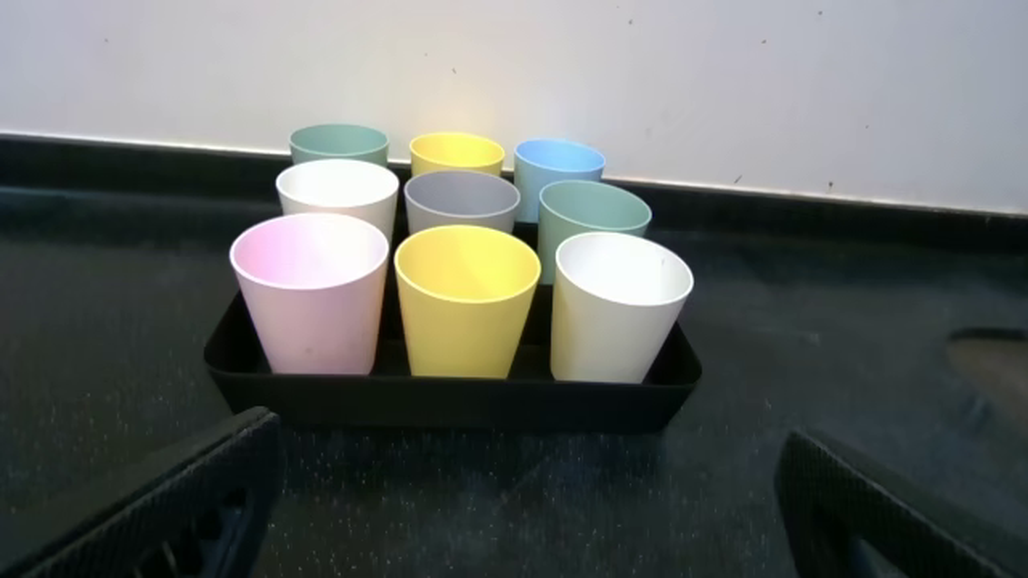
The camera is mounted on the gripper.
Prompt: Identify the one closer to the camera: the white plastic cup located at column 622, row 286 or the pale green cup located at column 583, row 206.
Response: the white plastic cup

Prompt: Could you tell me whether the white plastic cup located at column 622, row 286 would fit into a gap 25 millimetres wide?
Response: no

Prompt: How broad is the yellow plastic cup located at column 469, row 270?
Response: 62 millimetres

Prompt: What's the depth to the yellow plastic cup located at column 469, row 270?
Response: 291 millimetres

